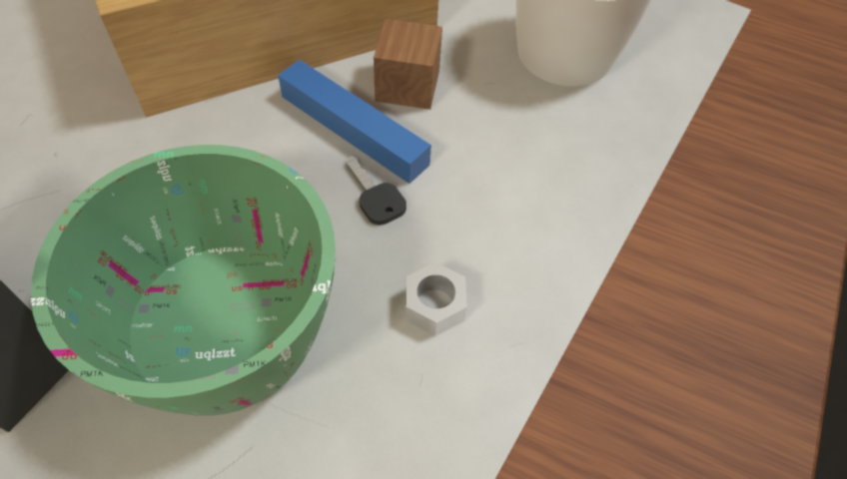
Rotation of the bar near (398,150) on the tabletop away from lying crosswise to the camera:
40 degrees
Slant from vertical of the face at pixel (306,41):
0 degrees
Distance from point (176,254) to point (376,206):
94mm
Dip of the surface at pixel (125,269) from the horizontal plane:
75 degrees
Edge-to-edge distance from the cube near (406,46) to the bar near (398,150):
15mm
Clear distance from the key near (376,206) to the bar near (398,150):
7mm
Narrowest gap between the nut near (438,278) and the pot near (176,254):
34mm
